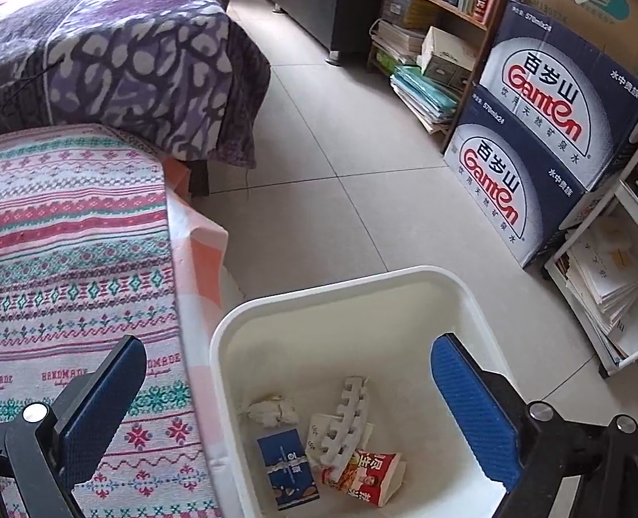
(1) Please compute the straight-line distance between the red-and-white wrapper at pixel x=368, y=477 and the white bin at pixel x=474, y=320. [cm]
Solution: 22.7
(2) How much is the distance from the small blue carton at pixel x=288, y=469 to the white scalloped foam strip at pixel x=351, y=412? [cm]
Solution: 11.0
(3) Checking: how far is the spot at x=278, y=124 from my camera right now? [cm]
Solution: 84.3
